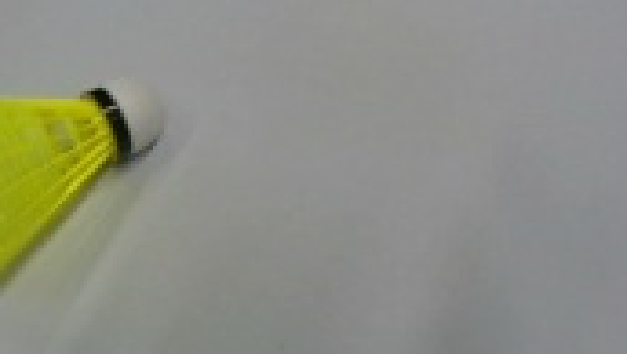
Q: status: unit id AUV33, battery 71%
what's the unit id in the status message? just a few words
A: it's AUV33
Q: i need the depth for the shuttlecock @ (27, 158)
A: 25.4 cm
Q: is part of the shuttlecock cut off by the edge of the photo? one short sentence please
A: yes, part of it is out of the frame.
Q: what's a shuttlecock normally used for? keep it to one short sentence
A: it's hit back and forth with rackets in badminton.
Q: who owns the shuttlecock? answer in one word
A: unknown
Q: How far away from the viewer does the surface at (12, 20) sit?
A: 33.0 cm
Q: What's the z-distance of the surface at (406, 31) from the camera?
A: 31.3 cm
